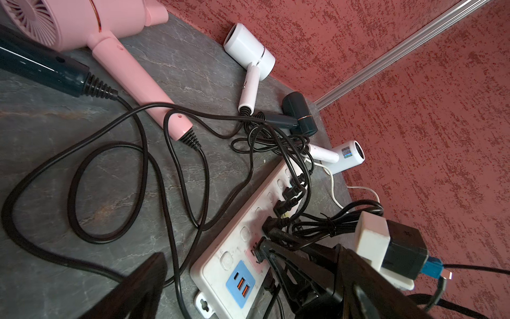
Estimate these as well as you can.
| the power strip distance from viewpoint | 20.4 centimetres |
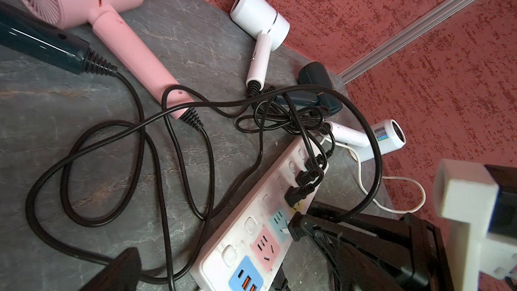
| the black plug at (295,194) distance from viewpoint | 28.0 centimetres |
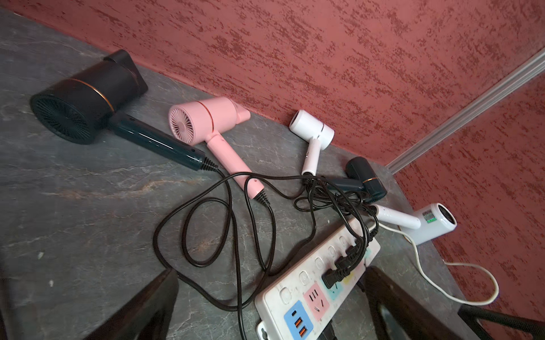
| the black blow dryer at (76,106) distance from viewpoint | 22.5 centimetres |
